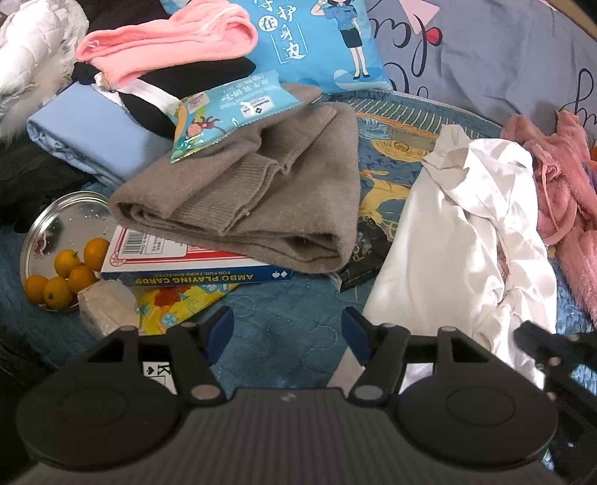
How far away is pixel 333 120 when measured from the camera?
1.242 ft

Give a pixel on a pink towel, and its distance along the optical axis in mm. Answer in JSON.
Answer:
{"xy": [168, 45], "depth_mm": 304}

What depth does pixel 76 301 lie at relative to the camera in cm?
21.4

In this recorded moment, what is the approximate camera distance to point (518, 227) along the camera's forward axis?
23.1cm

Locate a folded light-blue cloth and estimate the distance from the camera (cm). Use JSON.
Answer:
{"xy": [90, 138], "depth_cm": 25.2}

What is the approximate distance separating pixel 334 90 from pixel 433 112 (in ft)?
0.74

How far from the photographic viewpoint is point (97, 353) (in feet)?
0.23

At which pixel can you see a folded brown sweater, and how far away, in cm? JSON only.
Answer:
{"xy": [254, 194], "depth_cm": 23.8}

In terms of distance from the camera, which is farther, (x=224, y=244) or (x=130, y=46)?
(x=130, y=46)

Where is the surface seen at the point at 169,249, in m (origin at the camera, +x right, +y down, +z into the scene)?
(-0.104, 0.004, 0.233)

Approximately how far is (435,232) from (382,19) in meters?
0.56

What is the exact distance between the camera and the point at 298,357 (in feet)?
0.65

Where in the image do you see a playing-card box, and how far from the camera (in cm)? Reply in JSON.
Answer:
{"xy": [187, 265], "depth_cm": 22.4}

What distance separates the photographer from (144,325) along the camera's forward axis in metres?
0.21

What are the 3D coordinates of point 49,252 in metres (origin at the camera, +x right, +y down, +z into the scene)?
(-0.284, 0.010, 0.243)

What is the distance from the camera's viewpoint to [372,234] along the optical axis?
24.4cm

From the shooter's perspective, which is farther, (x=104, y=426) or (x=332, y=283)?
(x=332, y=283)

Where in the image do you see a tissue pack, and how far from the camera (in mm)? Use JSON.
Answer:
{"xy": [108, 306], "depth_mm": 197}

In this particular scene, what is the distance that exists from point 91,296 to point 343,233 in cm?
21.4

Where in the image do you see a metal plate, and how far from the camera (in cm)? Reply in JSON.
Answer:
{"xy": [60, 220], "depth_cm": 27.3}

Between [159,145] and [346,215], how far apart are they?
0.792ft

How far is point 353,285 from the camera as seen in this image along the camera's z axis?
0.762 ft

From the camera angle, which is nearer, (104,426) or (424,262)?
(104,426)
